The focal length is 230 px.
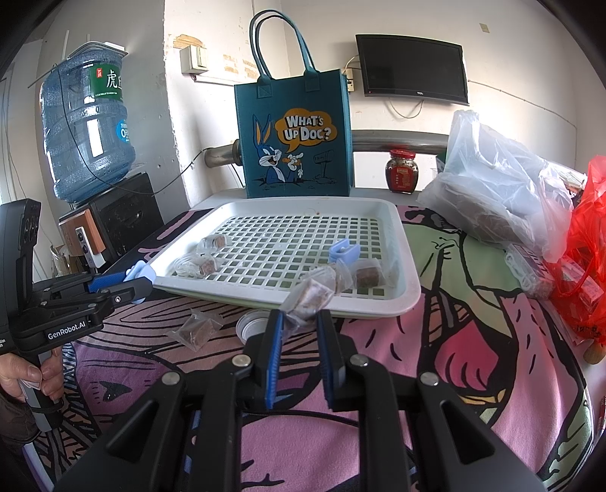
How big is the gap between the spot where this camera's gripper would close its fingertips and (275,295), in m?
0.062

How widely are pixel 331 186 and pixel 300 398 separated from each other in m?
0.444

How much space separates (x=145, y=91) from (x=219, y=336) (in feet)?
2.202

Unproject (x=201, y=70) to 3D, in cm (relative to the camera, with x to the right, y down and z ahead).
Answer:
(-28.3, -53.1, 46.4)

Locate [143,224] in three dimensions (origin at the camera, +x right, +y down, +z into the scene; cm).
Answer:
(-40.9, -8.0, 50.3)

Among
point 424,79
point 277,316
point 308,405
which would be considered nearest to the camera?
point 277,316

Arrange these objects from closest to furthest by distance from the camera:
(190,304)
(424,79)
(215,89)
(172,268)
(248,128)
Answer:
(190,304) < (172,268) < (248,128) < (215,89) < (424,79)

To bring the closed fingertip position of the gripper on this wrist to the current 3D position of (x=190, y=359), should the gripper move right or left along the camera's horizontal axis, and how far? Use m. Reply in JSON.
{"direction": "left", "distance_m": 0.100}

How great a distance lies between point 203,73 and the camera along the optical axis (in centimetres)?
50.7

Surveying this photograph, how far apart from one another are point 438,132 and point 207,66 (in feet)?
4.827

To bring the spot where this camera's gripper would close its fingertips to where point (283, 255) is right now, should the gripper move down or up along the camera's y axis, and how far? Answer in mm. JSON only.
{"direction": "up", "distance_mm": 36}

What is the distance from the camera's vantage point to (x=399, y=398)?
0.205 ft

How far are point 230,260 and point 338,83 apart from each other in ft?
1.331

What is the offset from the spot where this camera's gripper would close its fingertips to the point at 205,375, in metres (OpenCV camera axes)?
(-0.036, 0.008, -0.057)

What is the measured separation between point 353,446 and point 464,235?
338 millimetres

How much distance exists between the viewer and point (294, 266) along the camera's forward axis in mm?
267

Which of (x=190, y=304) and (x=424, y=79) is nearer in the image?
(x=190, y=304)

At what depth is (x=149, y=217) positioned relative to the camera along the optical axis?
52.4 centimetres

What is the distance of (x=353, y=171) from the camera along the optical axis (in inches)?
19.81

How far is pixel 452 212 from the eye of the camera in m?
0.323

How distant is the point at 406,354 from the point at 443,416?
0.130 metres

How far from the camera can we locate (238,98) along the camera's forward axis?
0.432m

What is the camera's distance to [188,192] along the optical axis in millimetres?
571

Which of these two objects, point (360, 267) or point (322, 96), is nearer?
point (360, 267)

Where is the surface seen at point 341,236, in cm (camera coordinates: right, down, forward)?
(5.7, -2.6, 31.8)

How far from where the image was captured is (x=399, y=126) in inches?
51.08

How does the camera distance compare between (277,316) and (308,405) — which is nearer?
(277,316)
